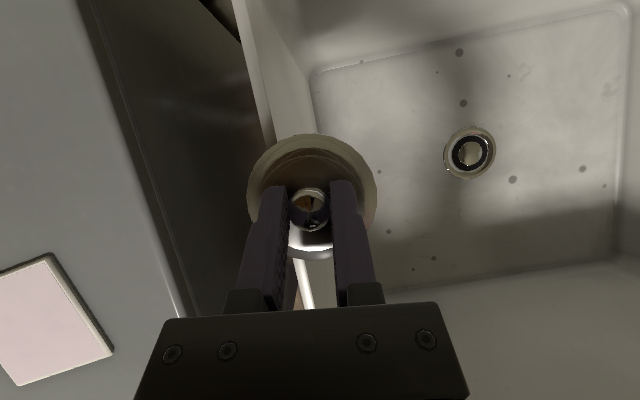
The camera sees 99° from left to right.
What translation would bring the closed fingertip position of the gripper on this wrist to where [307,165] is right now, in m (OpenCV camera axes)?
(-0.001, -0.015, 0.004)

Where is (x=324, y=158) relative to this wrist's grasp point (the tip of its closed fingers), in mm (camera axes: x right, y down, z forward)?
(7, -19, 3)

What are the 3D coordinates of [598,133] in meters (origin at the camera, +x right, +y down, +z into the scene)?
(0.475, -0.113, 0.467)

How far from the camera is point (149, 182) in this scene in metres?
0.211

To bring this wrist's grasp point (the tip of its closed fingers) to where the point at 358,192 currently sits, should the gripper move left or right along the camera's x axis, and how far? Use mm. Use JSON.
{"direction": "right", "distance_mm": 24}

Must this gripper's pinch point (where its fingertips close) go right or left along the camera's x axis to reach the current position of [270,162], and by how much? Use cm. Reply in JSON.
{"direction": "left", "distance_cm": 1.9}

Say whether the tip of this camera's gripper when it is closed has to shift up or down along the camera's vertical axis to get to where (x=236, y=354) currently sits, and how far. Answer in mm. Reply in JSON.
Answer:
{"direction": "down", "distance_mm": 36}

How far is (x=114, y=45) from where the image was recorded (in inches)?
7.90

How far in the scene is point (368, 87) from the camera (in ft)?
1.502

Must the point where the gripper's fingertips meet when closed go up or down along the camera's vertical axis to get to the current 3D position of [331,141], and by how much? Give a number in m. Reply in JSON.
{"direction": "up", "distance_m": 0.027}

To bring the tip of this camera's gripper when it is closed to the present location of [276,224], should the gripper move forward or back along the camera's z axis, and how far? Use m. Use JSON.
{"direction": "back", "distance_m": 0.024}

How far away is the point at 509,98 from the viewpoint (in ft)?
1.500

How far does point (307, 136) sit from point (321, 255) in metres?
0.063

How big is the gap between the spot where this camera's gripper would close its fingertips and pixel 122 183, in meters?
0.152

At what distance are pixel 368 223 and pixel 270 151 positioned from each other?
6.2cm

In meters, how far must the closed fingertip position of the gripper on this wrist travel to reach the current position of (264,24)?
0.149

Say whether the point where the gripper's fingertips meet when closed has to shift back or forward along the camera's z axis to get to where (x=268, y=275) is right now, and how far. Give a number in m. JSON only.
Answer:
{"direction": "back", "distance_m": 0.041}

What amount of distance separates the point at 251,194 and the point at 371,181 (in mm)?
61

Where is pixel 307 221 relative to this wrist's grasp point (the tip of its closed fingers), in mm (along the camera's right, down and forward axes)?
(0, 11, -9)

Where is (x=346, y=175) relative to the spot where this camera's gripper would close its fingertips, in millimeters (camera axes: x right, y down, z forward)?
(18, -10, 5)
